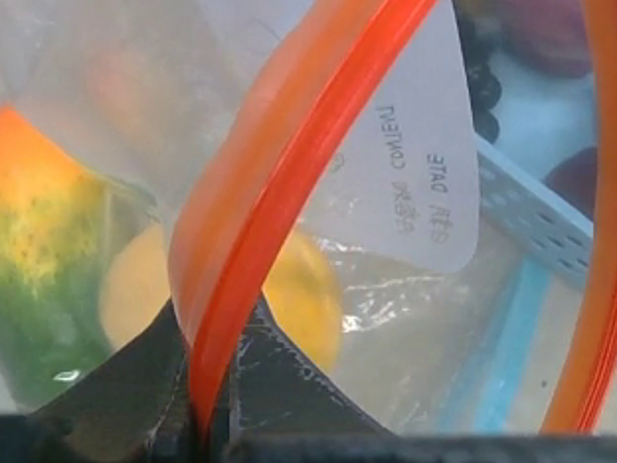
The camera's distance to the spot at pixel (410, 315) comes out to 351mm.
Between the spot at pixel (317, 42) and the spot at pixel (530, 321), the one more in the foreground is the spot at pixel (317, 42).
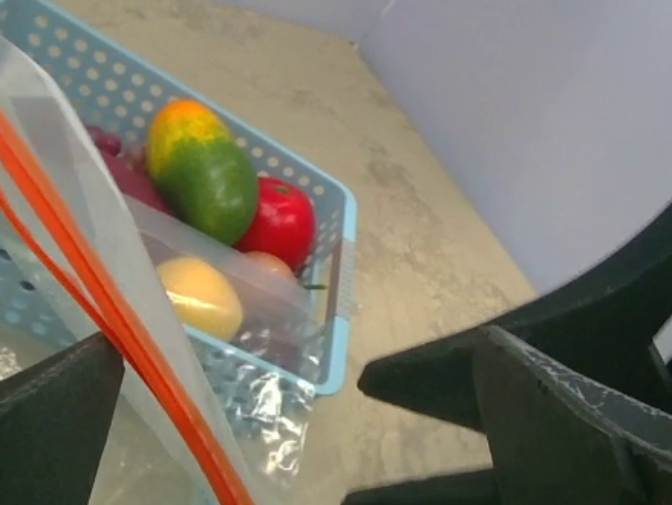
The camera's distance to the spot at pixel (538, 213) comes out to 811mm.
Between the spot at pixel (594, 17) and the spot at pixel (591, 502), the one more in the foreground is the spot at pixel (591, 502).
